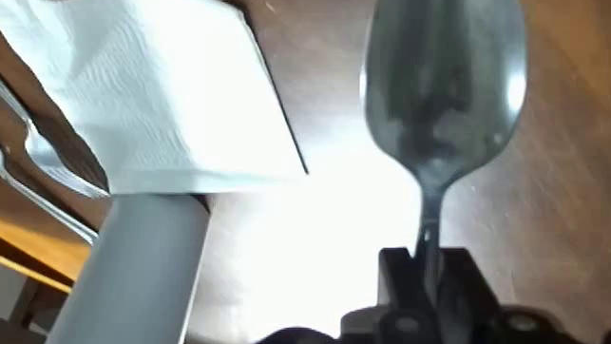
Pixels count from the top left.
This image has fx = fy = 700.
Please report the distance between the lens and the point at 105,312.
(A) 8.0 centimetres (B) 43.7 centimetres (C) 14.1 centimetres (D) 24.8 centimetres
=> B
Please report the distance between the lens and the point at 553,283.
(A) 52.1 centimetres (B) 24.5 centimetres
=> A
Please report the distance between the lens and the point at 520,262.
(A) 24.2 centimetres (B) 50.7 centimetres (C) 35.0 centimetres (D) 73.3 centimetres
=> B
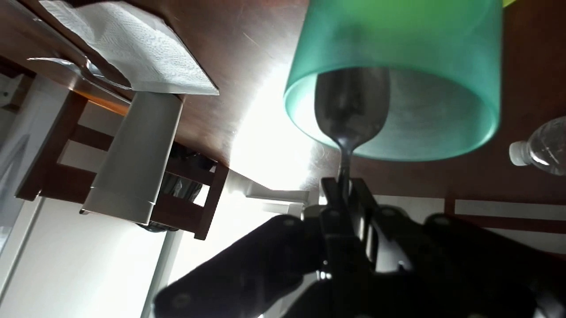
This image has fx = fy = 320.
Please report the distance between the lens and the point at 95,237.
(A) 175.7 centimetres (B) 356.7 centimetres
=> A
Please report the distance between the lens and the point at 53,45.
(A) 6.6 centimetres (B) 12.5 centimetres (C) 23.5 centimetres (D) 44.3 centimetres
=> D
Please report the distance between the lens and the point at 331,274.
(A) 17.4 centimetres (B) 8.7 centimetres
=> B
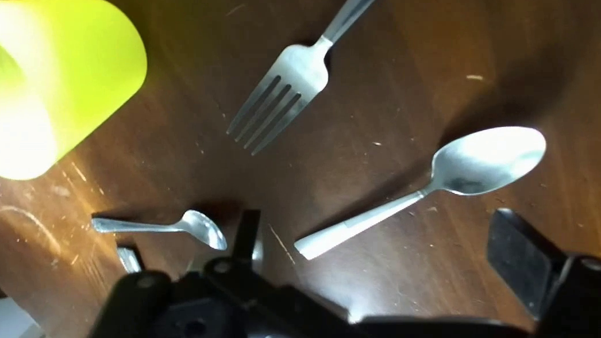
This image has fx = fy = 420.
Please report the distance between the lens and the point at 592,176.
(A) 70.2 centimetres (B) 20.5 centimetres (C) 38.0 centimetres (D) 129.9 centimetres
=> B
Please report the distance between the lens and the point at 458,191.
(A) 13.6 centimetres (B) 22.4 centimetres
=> B
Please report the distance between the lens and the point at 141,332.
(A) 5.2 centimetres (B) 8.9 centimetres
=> B
